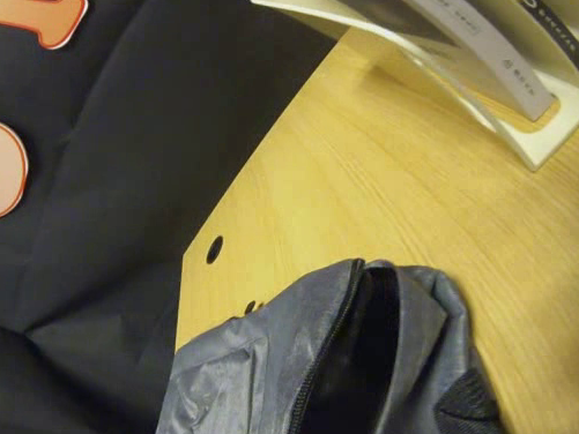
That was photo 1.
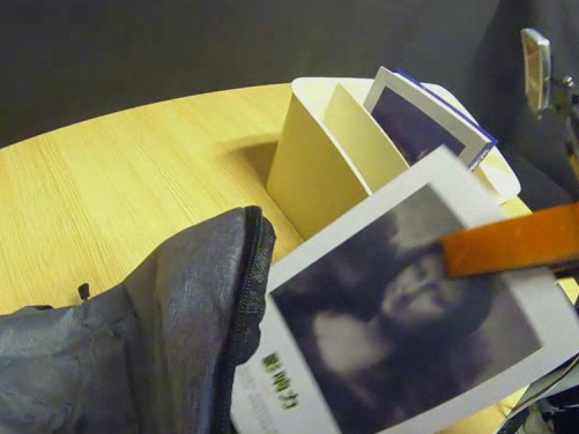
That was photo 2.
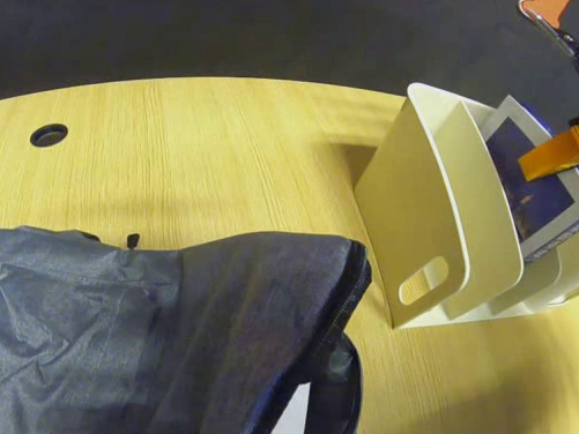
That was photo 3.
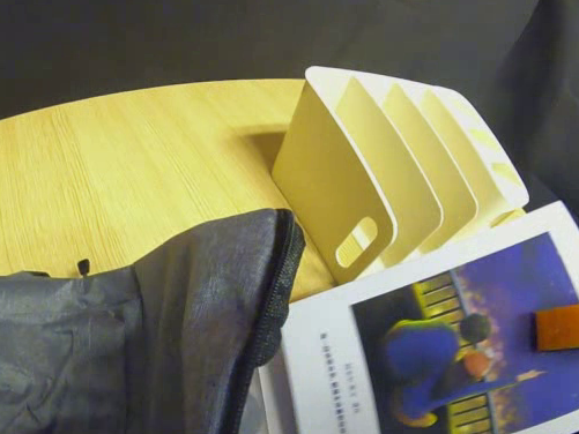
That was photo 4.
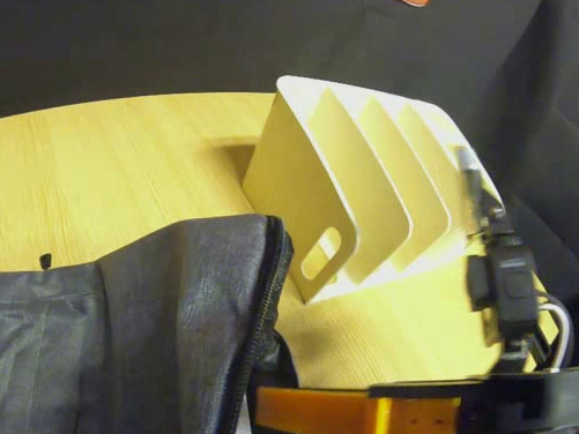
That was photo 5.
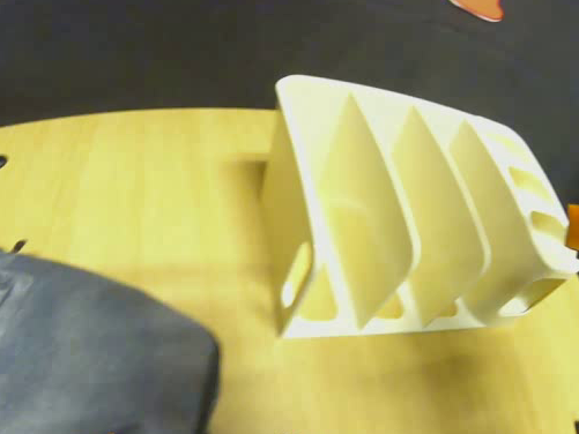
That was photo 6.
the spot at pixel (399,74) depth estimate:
688 mm
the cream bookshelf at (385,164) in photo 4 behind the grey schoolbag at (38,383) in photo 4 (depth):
239 mm
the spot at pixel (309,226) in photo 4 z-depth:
494 mm
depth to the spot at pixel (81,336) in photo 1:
885 mm
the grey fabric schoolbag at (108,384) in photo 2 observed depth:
263 mm
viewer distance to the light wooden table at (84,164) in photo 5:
462 mm
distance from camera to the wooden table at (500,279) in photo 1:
221 mm
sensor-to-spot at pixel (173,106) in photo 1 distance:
616 mm
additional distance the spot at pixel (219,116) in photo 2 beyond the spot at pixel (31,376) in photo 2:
430 mm
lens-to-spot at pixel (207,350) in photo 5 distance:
109 mm
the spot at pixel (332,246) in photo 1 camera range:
391 mm
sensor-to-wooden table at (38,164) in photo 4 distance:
428 mm
